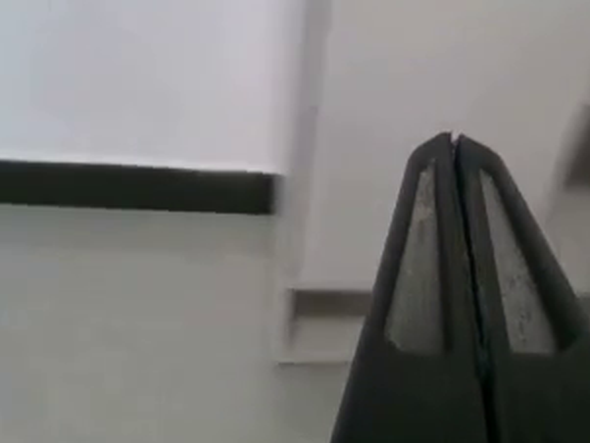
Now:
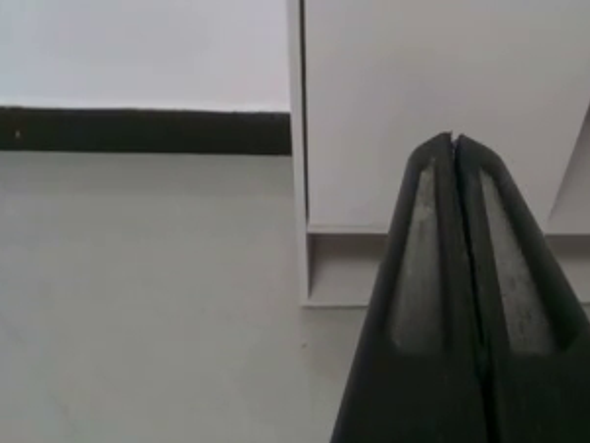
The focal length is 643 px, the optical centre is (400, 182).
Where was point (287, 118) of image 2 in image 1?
[263, 177]
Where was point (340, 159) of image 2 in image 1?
[333, 220]
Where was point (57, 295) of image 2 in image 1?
[30, 349]
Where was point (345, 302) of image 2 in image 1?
[322, 358]
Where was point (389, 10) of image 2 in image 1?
[392, 87]
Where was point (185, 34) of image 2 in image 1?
[172, 95]
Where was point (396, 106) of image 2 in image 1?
[390, 173]
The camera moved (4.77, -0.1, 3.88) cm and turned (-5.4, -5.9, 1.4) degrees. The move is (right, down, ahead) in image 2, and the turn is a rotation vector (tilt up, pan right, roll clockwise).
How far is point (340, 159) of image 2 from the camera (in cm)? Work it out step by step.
Same point in image 1: (333, 220)
Lens distortion: small
Corrected for the turn = (333, 220) rotated by (5.4, 5.9, -1.4) degrees = (400, 160)
Disparity in x = 400 - 340 = 60 px
Pixels from centre = 400 - 400 = 0 px
Depth = (focal length · move right - pixels from centre · move ahead) / disparity = (643 · 4.77 - 0 · 3.88) / 60 = (3067.11 - 0) / 60 = 3067.11 / 60 = 51.1 cm
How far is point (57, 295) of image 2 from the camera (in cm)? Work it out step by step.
Same point in image 1: (30, 349)
Lens distortion: small
Corrected for the turn = (30, 349) rotated by (5.4, 5.9, -1.4) degrees = (123, 286)
Disparity in x = 123 - 57 = 66 px
Pixels from centre = 123 - 400 = -277 px
Depth = (focal length · move right - pixels from centre · move ahead) / disparity = (643 · 4.77 - (-277) · 3.88) / 66 = (3067.11 - (-1074.76)) / 66 = 4141.87 / 66 = 62.8 cm
